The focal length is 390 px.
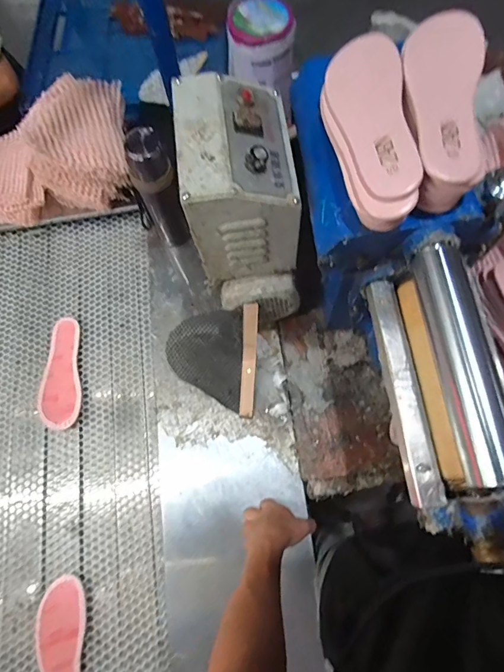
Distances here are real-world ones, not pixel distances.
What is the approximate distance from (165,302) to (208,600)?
0.537 meters

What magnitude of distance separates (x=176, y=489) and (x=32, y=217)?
0.676 m

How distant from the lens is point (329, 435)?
687 mm

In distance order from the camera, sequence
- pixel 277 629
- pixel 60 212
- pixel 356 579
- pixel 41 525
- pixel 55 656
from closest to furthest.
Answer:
pixel 277 629, pixel 356 579, pixel 55 656, pixel 41 525, pixel 60 212

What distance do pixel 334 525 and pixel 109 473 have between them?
43.1 centimetres

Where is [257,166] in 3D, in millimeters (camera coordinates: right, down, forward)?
(6, -196, 452)

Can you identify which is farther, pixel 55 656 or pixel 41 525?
pixel 41 525

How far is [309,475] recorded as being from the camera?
2.198 ft

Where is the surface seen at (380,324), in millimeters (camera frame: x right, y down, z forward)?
(163, -15, 497)

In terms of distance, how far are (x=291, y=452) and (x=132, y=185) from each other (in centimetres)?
54.6

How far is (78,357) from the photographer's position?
812mm

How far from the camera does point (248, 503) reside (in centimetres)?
68.5

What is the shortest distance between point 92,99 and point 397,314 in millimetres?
749

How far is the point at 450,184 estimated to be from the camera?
1.269 feet

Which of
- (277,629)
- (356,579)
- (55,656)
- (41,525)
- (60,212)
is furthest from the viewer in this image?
(60,212)

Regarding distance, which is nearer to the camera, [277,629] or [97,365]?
[277,629]

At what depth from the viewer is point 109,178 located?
0.782 metres

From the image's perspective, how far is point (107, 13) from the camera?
3.494 ft

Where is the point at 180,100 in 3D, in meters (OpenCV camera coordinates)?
(-0.089, -0.292, 0.485)

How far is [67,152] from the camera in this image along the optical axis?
748mm

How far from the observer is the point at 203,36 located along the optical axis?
1043 millimetres

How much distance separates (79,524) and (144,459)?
0.532 ft

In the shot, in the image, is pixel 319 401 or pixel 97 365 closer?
pixel 319 401
